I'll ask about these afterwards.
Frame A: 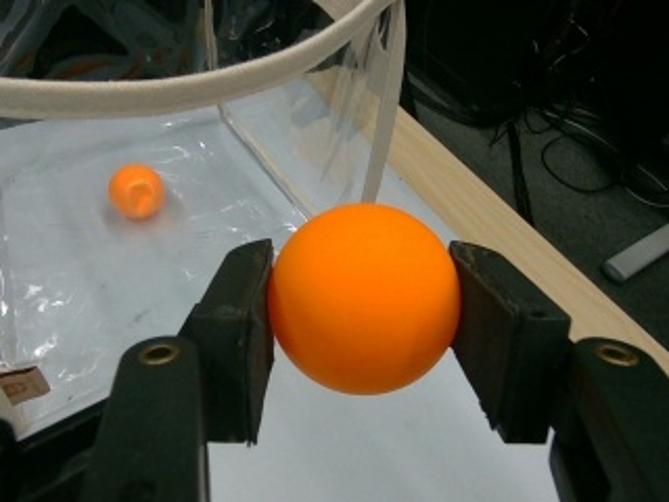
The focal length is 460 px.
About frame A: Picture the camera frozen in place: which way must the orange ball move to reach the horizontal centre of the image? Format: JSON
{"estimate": "right"}

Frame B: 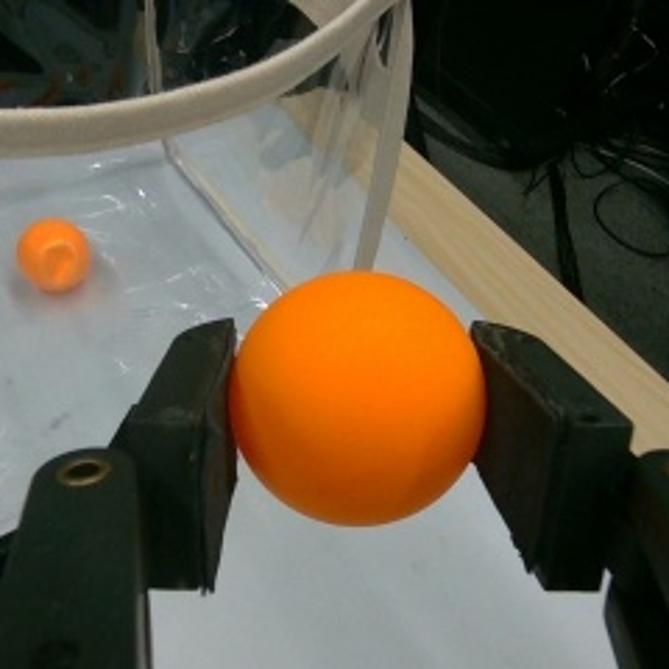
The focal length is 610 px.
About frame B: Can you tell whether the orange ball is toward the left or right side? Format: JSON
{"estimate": "left"}

